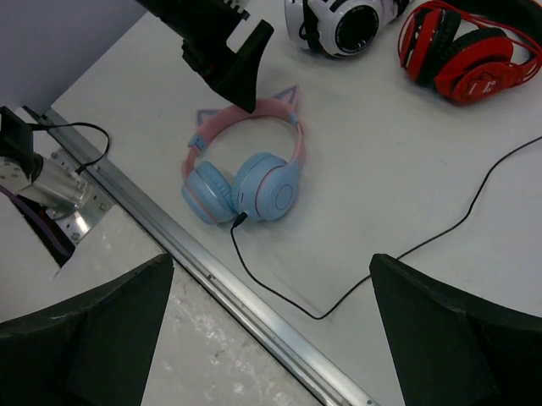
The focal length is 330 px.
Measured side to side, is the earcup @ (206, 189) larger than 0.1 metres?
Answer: nope
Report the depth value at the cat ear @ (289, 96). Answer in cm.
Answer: 50.8 centimetres
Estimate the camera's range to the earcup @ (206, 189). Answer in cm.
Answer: 38.9 centimetres
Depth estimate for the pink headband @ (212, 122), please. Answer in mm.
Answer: 509 millimetres
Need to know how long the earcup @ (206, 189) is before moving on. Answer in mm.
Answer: 74 millimetres
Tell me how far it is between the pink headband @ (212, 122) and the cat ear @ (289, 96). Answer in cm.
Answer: 12.4 centimetres
